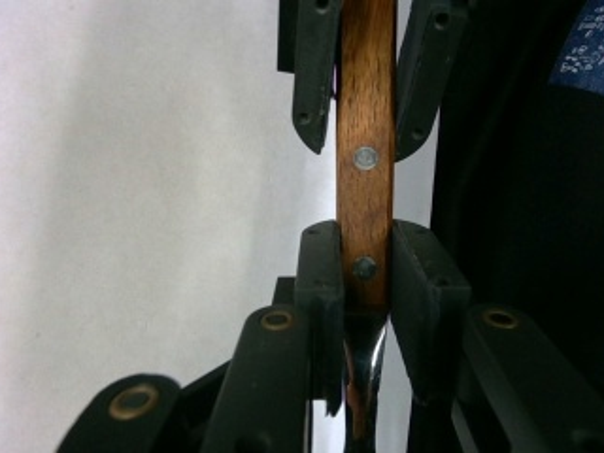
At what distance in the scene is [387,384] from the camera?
0.150m

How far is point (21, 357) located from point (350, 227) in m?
0.144

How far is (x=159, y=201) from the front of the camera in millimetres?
163

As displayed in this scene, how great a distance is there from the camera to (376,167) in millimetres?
89

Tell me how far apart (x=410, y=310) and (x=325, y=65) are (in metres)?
0.058

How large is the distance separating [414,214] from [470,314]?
0.092 metres

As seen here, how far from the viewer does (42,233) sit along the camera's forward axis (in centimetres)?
16.4

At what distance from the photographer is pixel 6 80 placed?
0.172m

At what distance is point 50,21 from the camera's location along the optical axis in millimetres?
173

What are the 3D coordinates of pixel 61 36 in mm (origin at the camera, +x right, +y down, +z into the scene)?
(-98, -77, 172)

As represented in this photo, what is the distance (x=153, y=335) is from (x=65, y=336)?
34 mm

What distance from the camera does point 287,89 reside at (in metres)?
0.163

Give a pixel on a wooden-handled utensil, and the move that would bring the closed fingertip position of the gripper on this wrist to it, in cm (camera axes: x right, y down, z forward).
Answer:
[365, 104], offset (-0.4, -3.3, -2.4)

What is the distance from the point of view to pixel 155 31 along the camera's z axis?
17.0 cm

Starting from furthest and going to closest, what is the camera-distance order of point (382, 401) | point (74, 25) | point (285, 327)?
point (74, 25), point (382, 401), point (285, 327)

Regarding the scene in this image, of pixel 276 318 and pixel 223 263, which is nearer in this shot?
pixel 276 318

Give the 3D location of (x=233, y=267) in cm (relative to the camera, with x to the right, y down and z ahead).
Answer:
(-2.6, 1.6, 15.8)

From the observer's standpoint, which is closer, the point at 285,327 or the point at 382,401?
the point at 285,327
